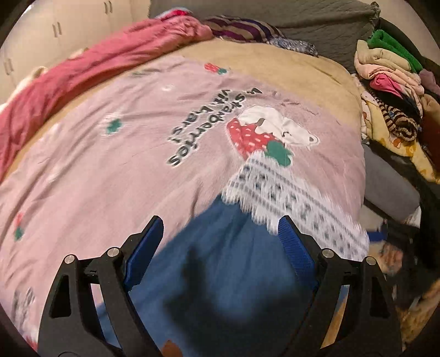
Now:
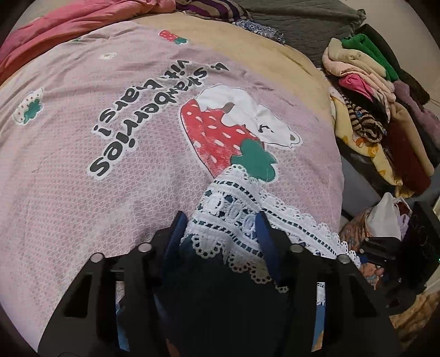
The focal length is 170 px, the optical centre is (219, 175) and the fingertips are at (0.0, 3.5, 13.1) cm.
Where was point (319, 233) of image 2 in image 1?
[321, 201]
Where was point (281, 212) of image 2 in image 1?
[292, 181]
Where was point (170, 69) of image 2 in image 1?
[217, 97]
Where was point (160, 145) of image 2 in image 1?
[213, 146]
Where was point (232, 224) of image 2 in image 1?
[251, 184]
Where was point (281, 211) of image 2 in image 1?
[293, 181]
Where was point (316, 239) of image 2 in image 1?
[318, 205]
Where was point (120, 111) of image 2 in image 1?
[186, 128]
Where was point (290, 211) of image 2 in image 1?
[299, 181]
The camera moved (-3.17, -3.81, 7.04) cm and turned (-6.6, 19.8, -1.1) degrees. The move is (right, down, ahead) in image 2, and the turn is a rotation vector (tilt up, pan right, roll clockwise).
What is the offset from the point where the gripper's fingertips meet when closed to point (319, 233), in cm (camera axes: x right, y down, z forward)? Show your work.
Match in image 1: (321, 201)
Lens distortion: large, but it mostly cancels out here
Corrected for the turn = (321, 201) rotated by (6.6, -19.8, 1.1) degrees = (252, 180)
Parallax in x = 252 - 319 = -67 px
Pixels from centre = 252 - 219 = 33 px
Depth = (focal length * move right - pixels from centre * move ahead) / parallax = (170 * (-3.17) - 33 * 7.04) / (-67) = (-538.9 - 232.32) / (-67) = -771.22 / (-67) = 11.5 cm
Right of the camera ~ 8.2 cm
Down from the camera ~ 4.7 cm
Offset = (right, down, depth) - fingertips = (8.2, 4.7, 11.5) - (0.0, 3.5, 13.1) = (8.2, 1.2, -1.6) cm
Between the fingers? no
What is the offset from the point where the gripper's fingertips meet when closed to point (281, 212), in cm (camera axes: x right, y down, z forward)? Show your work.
Match in image 1: (292, 181)
Lens distortion: small
Corrected for the turn = (292, 181) rotated by (6.6, -19.8, 1.1) degrees = (229, 162)
Parallax in x = 229 - 281 = -52 px
Pixels from centre = 229 - 219 = 10 px
Depth = (focal length * move right - pixels from centre * move ahead) / parallax = (170 * (-3.17) - 10 * 7.04) / (-52) = (-538.9 - 70.4) / (-52) = -609.3 / (-52) = 11.7 cm
Right of the camera ~ 4.6 cm
Down from the camera ~ 2.8 cm
Offset = (right, down, depth) - fingertips = (4.6, 2.8, 11.7) - (0.0, 3.5, 13.1) = (4.6, -0.7, -1.4) cm
Between the fingers? maybe
